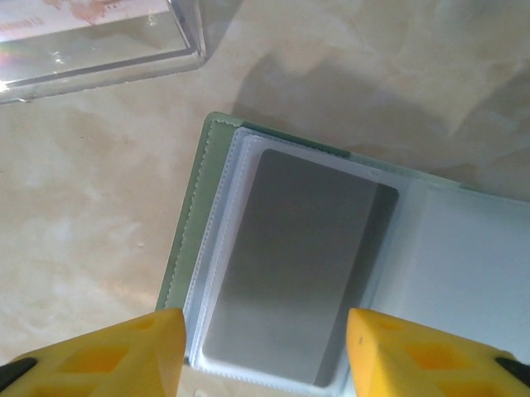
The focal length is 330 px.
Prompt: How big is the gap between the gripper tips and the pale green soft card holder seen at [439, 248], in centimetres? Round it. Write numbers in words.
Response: seven centimetres

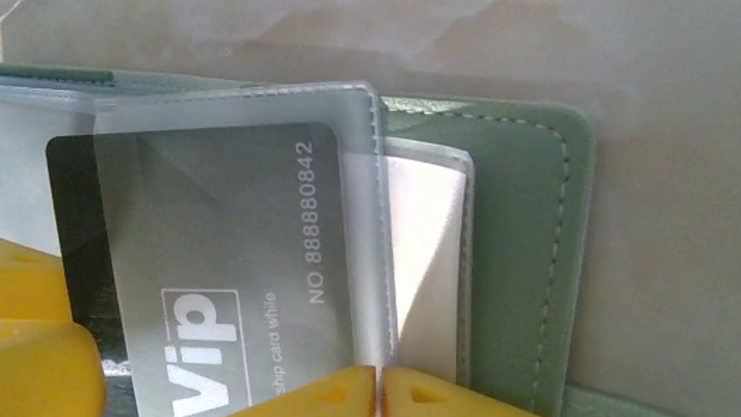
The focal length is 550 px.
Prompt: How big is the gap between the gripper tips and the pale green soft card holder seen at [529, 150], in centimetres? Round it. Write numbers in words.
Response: five centimetres

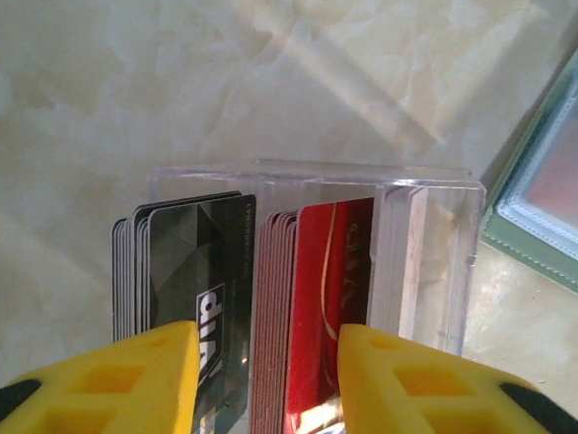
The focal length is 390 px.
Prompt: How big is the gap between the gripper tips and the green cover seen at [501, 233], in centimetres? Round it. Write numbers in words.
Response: twelve centimetres

